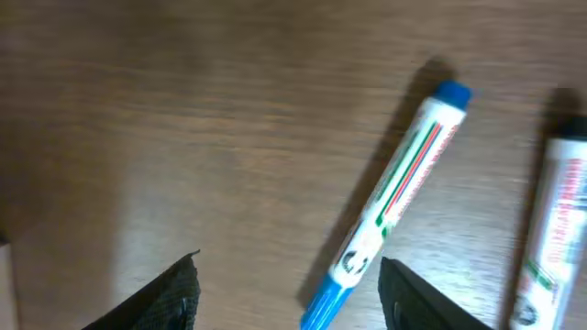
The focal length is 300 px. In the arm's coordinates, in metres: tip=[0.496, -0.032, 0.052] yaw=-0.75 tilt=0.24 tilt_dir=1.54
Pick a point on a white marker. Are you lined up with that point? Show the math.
White marker: pixel (555, 238)
Spot straight below the gripper: (310, 203)
Offset right in the image ≈ 0.103 m
Offset up in the image ≈ -0.002 m
Image right, in the arm's axes = (cos(yaw), sin(yaw)) = (cos(-0.75), sin(-0.75)) = (0.732, -0.682)
Image up, in the arm's axes = (-sin(yaw), cos(yaw)) = (0.682, 0.732)
Move = offset right × image right + offset up × image up = 0.103 × (0.732, -0.682) + (-0.002) × (0.682, 0.732) = (0.074, -0.072) m
Target = tip + move = (0.496, -0.032) + (0.074, -0.072) = (0.570, -0.104) m
Length of the move = √(0.074² + (-0.072)²) = 0.103 m
Lined up (within 0.02 m)? 0.103 ≥ 0.02, so no
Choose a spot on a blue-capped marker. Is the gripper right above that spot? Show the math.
Blue-capped marker: pixel (441, 113)
Spot straight below the gripper: (310, 203)
Offset right in the image ≈ 0.053 m
Offset up in the image ≈ 0.048 m
Image right, in the arm's axes = (cos(yaw), sin(yaw)) = (cos(-0.75), sin(-0.75)) = (0.732, -0.682)
Image up, in the arm's axes = (-sin(yaw), cos(yaw)) = (0.682, 0.732)
Move = offset right × image right + offset up × image up = 0.053 × (0.732, -0.682) + 0.048 × (0.682, 0.732) = (0.072, -0.001) m
Target = tip + move = (0.496, -0.032) + (0.072, -0.001) = (0.568, -0.033) m
Length of the move = √(0.072² + (-0.001)²) = 0.072 m
Lined up (within 0.02 m)? 0.072 ≥ 0.02, so no
